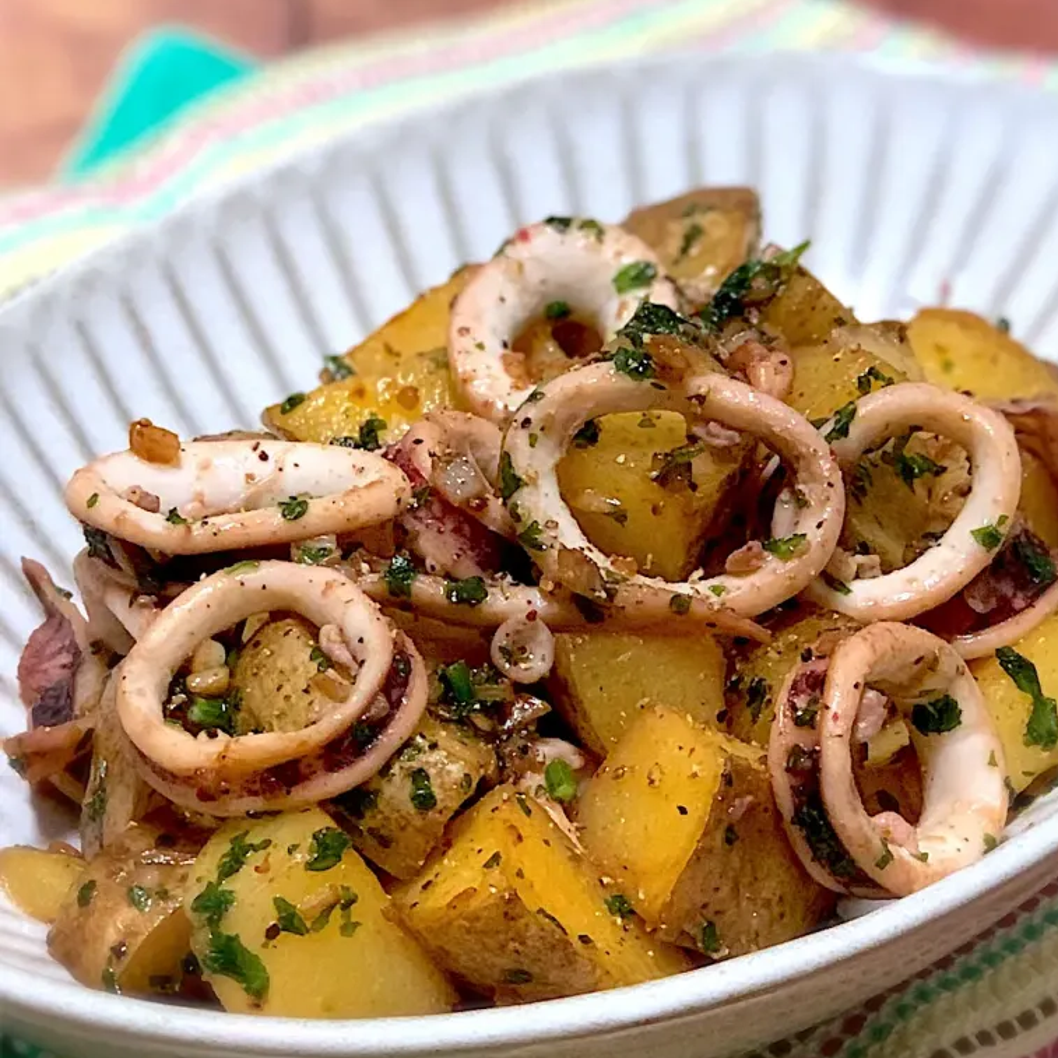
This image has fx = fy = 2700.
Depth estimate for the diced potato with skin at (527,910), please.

13.3 in

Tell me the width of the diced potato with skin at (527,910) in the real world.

0.9 in

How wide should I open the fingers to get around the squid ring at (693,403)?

1.8 in

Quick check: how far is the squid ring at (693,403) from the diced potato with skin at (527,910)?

2.8 in

